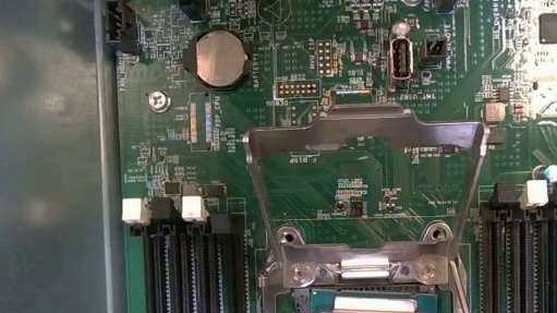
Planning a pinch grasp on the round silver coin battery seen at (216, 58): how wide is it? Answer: 24 millimeters.
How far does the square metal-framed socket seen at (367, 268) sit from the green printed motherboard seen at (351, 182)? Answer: 33 millimeters.
